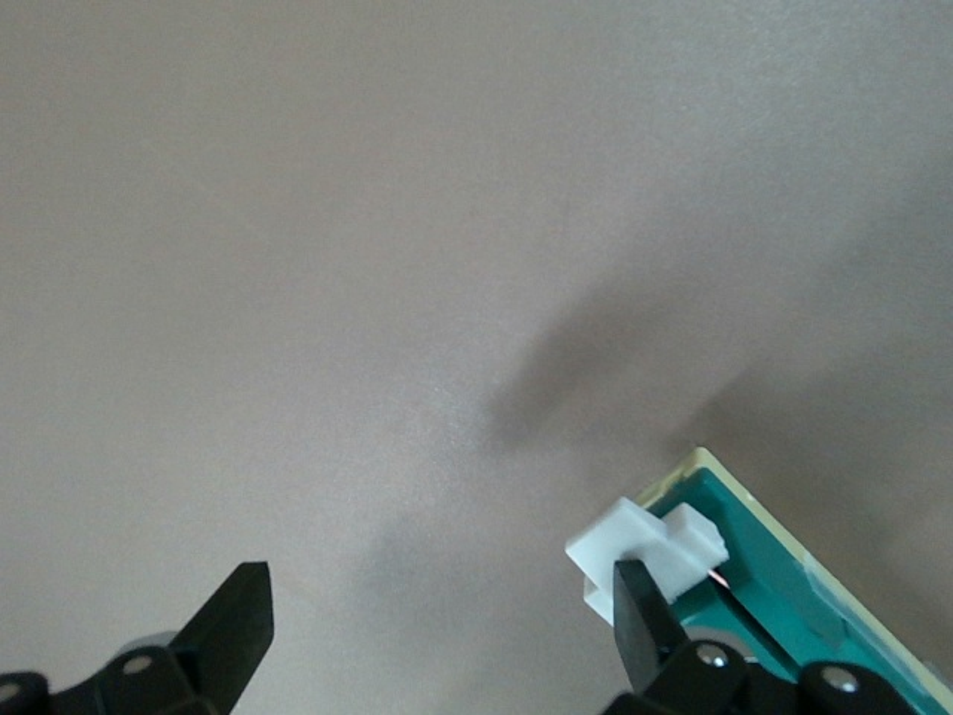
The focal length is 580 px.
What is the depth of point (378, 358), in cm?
21.7
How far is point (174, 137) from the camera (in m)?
0.232
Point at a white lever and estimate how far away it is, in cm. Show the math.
Location: (644, 550)
Edges: (609, 509), (676, 598)
Size in the image = √((676 − 609)² + (598 − 509)²) = 111 px
True size ≈ 2.8 cm
Distance from the camera = focal length × true size ÷ size in the image = 580 × 2.8 ÷ 111 = 14.6 cm
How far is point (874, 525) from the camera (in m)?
0.168
